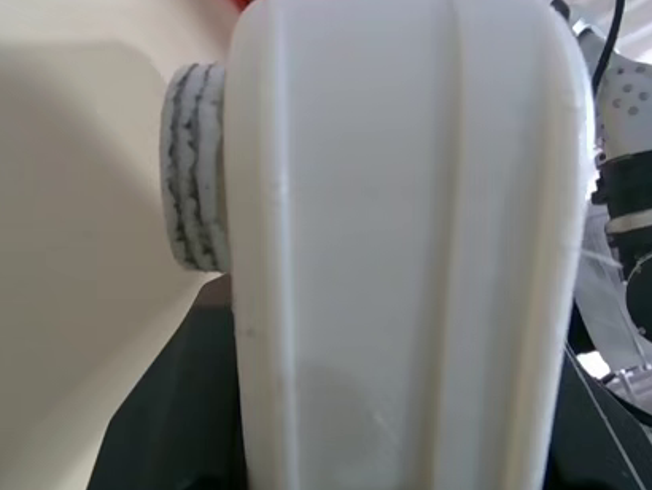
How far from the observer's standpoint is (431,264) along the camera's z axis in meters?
0.058

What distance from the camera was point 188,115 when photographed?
63mm

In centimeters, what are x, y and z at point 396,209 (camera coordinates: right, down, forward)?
(0.6, -0.3, 5.7)

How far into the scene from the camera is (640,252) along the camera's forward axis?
0.416m

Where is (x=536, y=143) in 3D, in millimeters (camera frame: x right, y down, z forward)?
(19, -9, 57)

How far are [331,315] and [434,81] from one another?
0.076ft

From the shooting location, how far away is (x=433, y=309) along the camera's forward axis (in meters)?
0.058

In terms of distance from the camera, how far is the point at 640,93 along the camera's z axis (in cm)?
44.2

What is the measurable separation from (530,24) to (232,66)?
28 mm

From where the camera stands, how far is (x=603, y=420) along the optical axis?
66 mm

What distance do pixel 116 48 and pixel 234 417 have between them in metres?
0.235

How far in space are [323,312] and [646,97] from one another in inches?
18.00

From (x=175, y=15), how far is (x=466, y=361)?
0.333m

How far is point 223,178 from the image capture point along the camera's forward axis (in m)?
0.062

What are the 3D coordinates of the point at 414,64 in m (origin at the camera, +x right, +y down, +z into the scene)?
(0.008, -0.016, 0.056)

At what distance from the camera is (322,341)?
5.8cm

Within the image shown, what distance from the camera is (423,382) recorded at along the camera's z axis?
58mm
